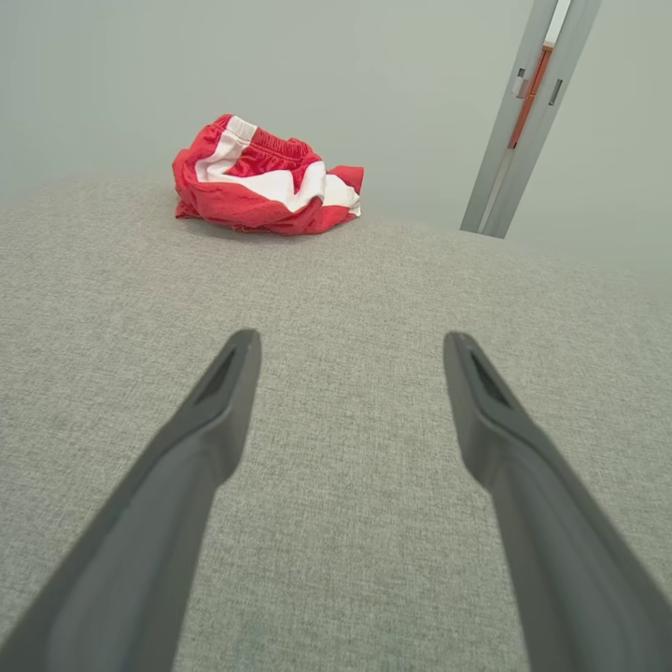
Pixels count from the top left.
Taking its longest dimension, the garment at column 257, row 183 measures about 17 cm.
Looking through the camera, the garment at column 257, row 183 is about 35 cm away.
